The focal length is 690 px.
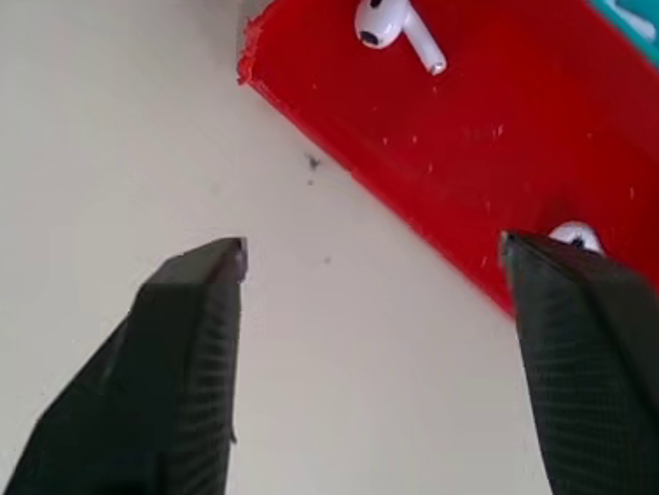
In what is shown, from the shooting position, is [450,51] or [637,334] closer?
[637,334]

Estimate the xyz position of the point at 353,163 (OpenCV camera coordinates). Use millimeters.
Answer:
(8, -26, 212)

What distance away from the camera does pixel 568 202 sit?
0.226 metres

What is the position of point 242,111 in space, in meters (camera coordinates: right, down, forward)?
(-0.027, -0.042, 0.210)

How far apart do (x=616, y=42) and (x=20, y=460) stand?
19.8 cm

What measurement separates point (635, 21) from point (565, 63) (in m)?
0.027

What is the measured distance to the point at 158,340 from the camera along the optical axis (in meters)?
0.072

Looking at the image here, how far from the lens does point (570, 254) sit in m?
0.087

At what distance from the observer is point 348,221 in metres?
0.215

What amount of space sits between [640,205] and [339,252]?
105 mm

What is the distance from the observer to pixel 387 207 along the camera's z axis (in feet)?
0.711

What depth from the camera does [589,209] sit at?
0.746 ft

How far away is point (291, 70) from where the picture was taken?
0.209m

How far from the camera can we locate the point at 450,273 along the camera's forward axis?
219mm

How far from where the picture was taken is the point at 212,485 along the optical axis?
77mm

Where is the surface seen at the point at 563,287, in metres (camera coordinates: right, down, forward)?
(0.027, 0.005, 0.081)

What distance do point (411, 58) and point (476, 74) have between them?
2.2 centimetres

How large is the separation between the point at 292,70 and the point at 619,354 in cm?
16.2

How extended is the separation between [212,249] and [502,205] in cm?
14.7
